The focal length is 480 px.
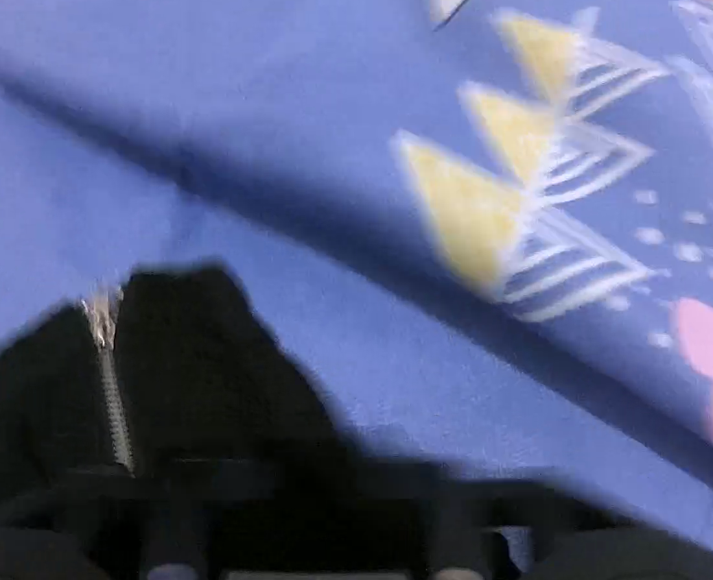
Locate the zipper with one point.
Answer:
(113, 388)

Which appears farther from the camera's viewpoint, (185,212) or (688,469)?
(185,212)

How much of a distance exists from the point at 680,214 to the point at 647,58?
8.2 centimetres

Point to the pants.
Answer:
(171, 388)

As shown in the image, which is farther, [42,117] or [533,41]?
[42,117]

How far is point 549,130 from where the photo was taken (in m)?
0.188

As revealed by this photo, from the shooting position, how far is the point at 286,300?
188 mm

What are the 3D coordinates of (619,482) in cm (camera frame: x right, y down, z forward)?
(9.7, 6.6, 14.6)

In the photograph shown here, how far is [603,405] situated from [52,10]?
0.506m

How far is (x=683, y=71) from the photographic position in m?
0.178

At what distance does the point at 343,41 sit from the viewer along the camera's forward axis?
223 millimetres

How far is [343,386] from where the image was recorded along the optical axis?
0.168 meters

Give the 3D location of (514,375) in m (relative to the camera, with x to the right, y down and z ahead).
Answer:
(0.059, 0.031, 0.171)

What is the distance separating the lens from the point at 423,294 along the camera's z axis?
186mm

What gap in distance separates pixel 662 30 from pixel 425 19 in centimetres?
12.6

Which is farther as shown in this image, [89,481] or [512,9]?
[512,9]

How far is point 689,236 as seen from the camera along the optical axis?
0.539ft

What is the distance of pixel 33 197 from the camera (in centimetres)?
22.5

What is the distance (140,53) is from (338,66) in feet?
0.462
